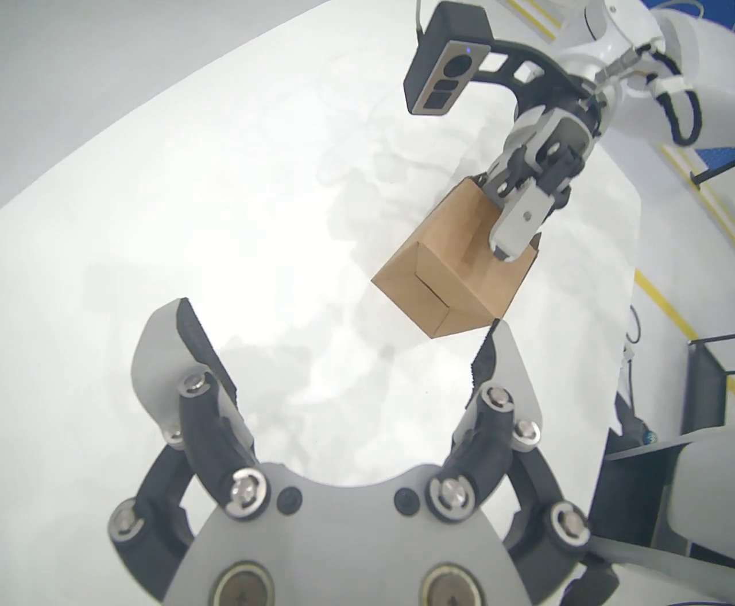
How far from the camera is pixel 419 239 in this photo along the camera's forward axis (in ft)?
0.59

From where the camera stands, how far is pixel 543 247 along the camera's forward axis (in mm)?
344

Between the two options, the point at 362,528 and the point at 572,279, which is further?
the point at 572,279

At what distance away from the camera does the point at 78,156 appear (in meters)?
0.19

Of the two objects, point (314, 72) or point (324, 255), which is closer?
point (324, 255)

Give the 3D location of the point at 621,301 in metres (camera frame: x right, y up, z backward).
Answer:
(0.392, 0.009, -0.378)

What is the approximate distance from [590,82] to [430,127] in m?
0.17

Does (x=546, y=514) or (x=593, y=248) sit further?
(x=593, y=248)

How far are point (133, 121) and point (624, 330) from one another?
615 mm

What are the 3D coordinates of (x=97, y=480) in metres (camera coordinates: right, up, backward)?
(-0.152, -0.104, -0.152)

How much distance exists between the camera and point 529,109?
0.21 meters

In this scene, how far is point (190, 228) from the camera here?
20.9cm

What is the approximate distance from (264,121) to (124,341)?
223 millimetres

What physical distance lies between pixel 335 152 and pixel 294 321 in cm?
17.5

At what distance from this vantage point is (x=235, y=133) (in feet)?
0.79

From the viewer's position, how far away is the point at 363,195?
0.886 feet

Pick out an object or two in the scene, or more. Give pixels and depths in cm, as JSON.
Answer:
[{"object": "carton", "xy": [441, 277], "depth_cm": 19.3}]

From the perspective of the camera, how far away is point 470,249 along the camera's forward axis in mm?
192
